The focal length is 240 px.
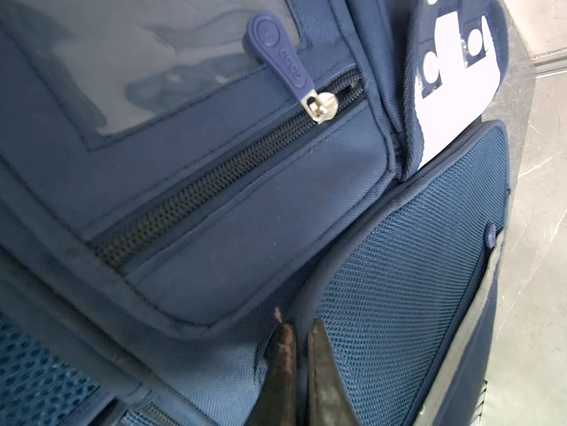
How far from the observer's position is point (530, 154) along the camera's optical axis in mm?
512

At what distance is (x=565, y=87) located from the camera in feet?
1.52

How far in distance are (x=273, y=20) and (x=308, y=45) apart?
0.058ft

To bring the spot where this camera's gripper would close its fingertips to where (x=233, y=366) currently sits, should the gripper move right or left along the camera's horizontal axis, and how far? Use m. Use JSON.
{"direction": "left", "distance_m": 0.027}

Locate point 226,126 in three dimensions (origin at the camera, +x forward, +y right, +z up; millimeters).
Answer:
(84, -19, 28)

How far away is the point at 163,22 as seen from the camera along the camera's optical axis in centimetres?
7.5

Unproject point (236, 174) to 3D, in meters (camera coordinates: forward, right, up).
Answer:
(0.087, -0.017, 0.013)

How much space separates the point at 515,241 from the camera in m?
0.53

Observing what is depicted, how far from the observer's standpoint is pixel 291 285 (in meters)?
0.10

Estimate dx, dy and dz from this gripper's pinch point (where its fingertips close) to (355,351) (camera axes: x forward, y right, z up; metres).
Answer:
(0.016, 0.026, -0.013)

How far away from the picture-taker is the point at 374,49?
10.5 centimetres

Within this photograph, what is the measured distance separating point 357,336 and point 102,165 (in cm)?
11.5

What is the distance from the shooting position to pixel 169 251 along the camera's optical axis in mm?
79

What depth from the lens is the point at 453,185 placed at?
0.468ft

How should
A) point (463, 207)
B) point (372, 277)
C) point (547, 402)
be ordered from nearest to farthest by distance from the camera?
point (372, 277)
point (463, 207)
point (547, 402)

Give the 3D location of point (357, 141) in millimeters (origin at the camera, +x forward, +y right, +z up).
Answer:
(108, 35, 32)

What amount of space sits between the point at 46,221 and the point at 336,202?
9.3 cm

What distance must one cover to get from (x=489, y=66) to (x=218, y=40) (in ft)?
0.62

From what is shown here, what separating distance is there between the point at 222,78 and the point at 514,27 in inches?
23.51

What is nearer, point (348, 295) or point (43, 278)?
point (43, 278)

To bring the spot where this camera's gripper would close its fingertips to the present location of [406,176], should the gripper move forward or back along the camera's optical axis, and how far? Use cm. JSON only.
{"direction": "forward", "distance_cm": 2.6}

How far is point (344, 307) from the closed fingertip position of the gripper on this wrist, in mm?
23

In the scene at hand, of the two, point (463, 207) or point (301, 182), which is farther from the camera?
point (463, 207)

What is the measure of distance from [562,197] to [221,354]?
74.6 cm

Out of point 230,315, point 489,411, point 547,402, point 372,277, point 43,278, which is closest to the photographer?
point 43,278

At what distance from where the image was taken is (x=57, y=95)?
0.07 metres

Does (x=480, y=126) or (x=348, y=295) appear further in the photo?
(x=480, y=126)
